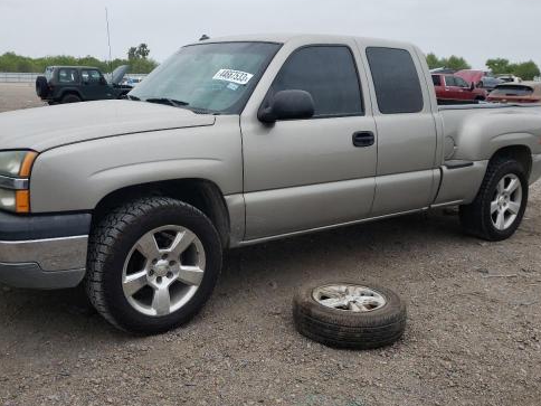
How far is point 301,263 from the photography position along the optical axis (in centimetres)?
479

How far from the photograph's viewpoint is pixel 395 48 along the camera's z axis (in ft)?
15.5

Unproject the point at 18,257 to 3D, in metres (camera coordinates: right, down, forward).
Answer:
(-1.27, 0.28, 2.92)

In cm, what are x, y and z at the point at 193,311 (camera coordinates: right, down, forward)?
(-46, 65, 351)

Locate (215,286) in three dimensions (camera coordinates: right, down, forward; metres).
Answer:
(-0.37, 0.56, 3.90)

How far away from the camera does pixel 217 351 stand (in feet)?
10.7

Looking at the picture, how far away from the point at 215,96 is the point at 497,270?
270cm

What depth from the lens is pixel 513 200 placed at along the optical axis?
5.71 metres

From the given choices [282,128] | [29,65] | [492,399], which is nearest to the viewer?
[492,399]

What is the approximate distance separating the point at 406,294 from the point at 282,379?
1543 millimetres

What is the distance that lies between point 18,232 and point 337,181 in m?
2.13

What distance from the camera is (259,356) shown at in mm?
3230

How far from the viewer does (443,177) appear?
16.1ft

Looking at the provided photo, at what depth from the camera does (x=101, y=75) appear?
21.6 meters

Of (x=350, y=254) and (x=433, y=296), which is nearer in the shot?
(x=433, y=296)

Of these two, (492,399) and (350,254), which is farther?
(350,254)

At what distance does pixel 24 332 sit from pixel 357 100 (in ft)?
8.92

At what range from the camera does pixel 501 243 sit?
557cm

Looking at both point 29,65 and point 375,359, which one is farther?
point 29,65

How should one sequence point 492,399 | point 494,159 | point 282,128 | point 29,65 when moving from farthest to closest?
point 29,65, point 494,159, point 282,128, point 492,399

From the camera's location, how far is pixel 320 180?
400cm

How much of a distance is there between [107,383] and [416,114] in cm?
307

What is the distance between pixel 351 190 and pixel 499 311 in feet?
4.14
